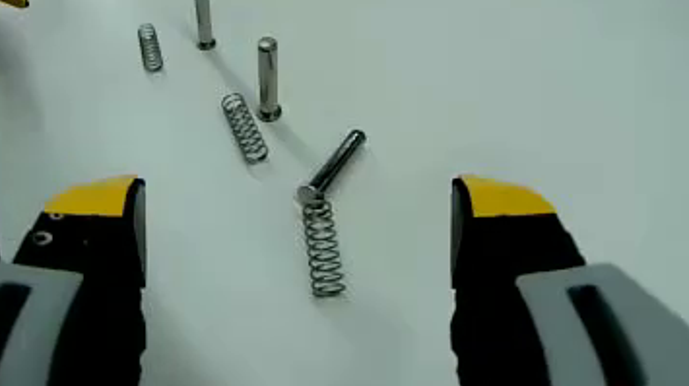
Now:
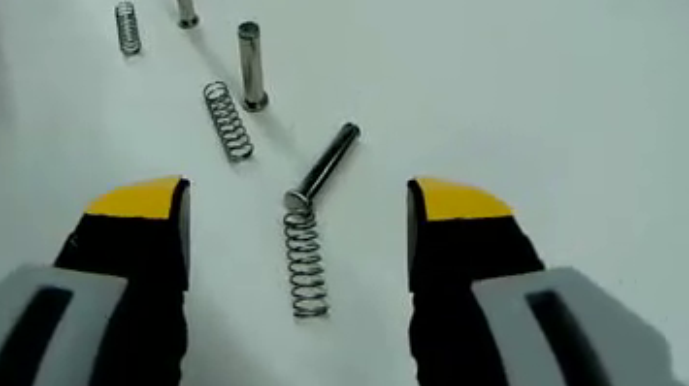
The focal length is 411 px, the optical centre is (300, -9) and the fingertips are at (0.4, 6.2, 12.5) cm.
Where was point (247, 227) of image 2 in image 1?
[265, 220]
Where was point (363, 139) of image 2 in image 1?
[368, 144]
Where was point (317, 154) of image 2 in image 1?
[326, 157]
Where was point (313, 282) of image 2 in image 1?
[329, 266]
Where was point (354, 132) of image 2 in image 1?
[360, 139]
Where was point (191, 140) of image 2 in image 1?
[209, 145]
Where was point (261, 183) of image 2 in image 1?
[275, 182]
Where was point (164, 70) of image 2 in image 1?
[183, 85]
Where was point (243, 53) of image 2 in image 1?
[261, 68]
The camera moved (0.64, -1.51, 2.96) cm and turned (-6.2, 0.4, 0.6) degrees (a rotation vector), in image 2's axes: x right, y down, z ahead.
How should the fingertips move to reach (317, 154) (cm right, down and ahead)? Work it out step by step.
Match in image 1: (326, 157)
Lens distortion: small
With the camera's turn undone = (326, 157) rotated by (6.2, -0.4, -0.6) degrees = (324, 107)
Shift in y = 107 - 154 = -47 px
Pixels from centre = 107 - (-9) = 116 px
Depth = (focal length * move down - pixels from centre * move ahead) / shift = (411 * (-1.51) - 116 * 2.96) / (-47) = (-620.61 - 343.36) / (-47) = -963.97 / (-47) = 20.5 cm
Right of the camera ≈ 0.9 cm
Down from the camera ≈ 8.6 cm
Offset = (right, down, depth) - fingertips = (0.9, 8.6, 20.5) - (0.4, 6.2, 12.5) = (0.5, 2.4, 8.0) cm
Between the fingers? no
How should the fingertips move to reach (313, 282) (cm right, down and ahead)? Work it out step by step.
Match in image 1: (329, 266)
Lens distortion: too large to triangulate
Depth ≈ 14.9 cm
Right of the camera ≈ 0.6 cm
Down from the camera ≈ 12.9 cm
Offset = (right, down, depth) - fingertips = (0.6, 12.9, 14.9) - (0.4, 6.2, 12.5) = (0.2, 6.7, 2.4) cm
Between the fingers? no
